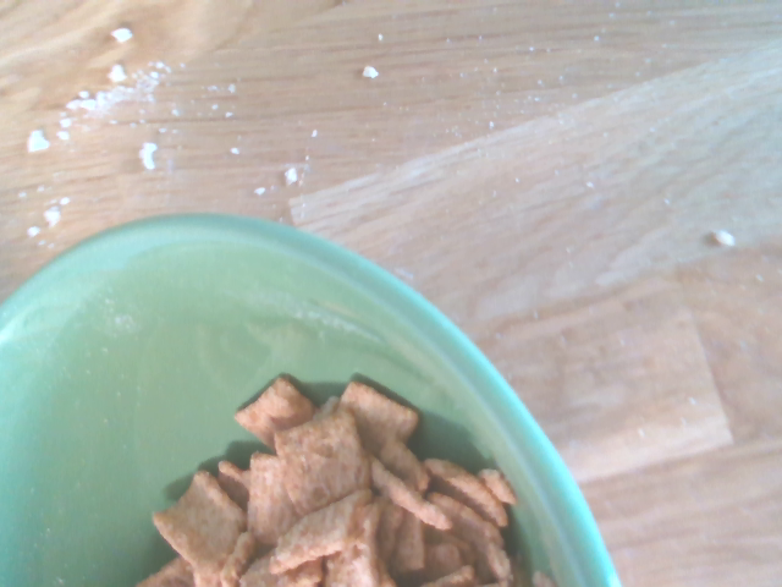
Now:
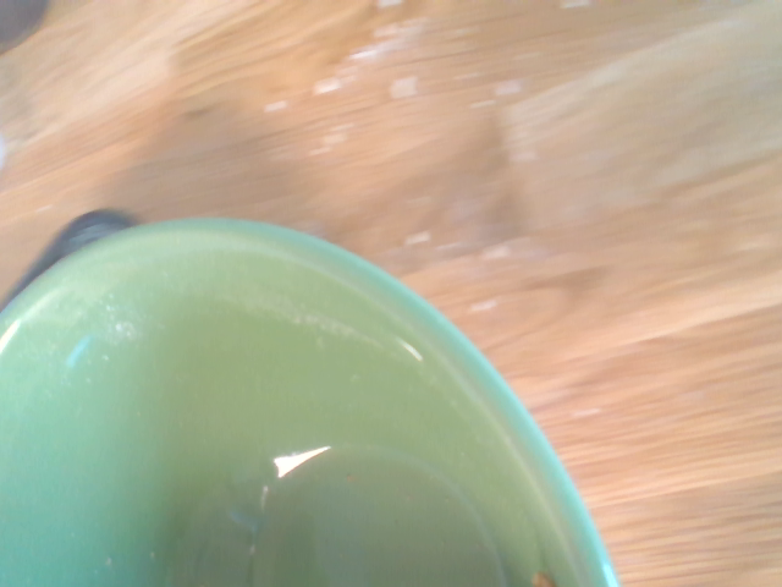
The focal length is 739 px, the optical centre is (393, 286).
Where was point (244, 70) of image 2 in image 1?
out of view
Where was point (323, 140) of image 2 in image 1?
[38, 215]
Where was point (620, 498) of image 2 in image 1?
out of view
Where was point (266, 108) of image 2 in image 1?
out of view
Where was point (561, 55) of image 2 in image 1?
[357, 140]
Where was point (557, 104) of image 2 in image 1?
[352, 202]
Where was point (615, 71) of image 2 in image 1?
[421, 169]
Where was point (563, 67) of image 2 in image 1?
[360, 156]
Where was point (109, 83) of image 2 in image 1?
out of view
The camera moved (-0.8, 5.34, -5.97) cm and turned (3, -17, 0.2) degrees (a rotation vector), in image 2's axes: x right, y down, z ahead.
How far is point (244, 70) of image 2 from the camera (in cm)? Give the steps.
Same point in image 1: out of view, so can't triangulate
Estimated depth ≈ 34.0 cm
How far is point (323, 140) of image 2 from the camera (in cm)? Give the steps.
Same point in image 1: (38, 215)
Lens distortion: small
Without the rotation = (38, 215) rotated by (-3, 17, -0.2) degrees = (281, 259)
Shift in y = 259 - 140 = 119 px
Pixels from centre = 259 - 286 = -27 px
Depth = (focal length * move down - pixels from centre * move ahead) / shift = (739 * 5.34 - (-27) * (-5.97)) / 119 = (3946.26 - 161.19) / 119 = 3785.07 / 119 = 31.8 cm
